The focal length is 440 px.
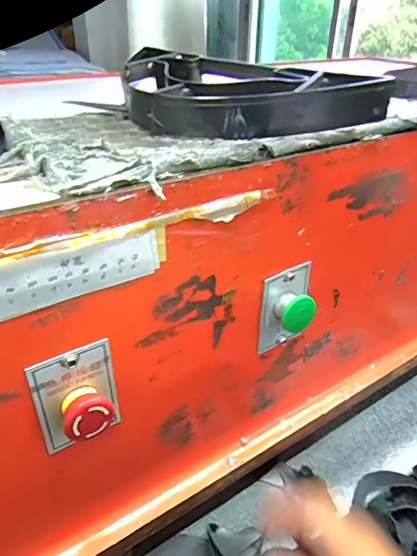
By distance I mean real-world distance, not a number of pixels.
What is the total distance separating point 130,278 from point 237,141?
0.13 m

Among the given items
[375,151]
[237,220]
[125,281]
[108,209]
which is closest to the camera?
[108,209]

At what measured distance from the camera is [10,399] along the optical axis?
0.31 m

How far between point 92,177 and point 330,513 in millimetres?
304

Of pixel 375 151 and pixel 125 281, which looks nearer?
pixel 125 281

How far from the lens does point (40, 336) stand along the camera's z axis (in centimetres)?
30.0

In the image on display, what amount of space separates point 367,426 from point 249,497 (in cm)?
20.0

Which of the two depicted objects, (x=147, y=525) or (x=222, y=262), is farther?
(x=147, y=525)

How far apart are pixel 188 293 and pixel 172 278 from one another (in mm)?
23

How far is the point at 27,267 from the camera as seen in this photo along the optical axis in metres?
0.27

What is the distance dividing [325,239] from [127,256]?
0.704 feet

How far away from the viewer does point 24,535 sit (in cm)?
37.6

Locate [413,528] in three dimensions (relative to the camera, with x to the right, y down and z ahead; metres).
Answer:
(0.222, 0.270, 0.479)

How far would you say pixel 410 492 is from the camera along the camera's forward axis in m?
0.52

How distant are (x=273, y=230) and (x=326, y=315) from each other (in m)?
0.16

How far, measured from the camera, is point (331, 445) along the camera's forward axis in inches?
22.55

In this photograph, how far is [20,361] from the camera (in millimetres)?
301

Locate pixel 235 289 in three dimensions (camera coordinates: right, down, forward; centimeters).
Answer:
(2.4, 1.0, 39.1)

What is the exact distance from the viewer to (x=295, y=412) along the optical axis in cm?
54.2

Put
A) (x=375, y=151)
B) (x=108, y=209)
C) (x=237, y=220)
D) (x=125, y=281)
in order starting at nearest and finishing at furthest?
1. (x=108, y=209)
2. (x=125, y=281)
3. (x=237, y=220)
4. (x=375, y=151)

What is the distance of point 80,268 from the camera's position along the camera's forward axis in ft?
0.95

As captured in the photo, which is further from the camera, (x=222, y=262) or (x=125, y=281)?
(x=222, y=262)

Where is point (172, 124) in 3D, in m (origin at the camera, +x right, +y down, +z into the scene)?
(-0.029, -0.121, 0.350)
